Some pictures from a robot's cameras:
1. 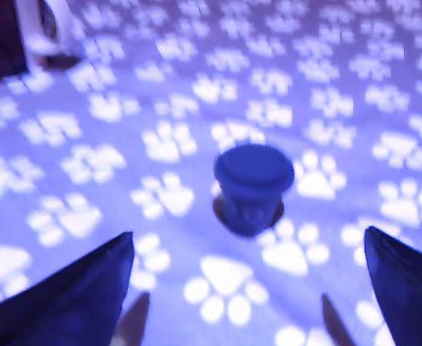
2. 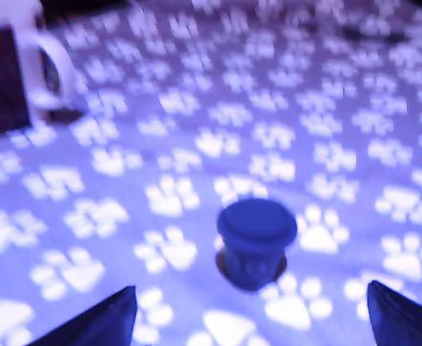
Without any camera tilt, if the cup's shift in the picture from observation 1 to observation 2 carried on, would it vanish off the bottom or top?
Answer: bottom
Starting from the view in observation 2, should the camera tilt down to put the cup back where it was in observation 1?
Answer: yes
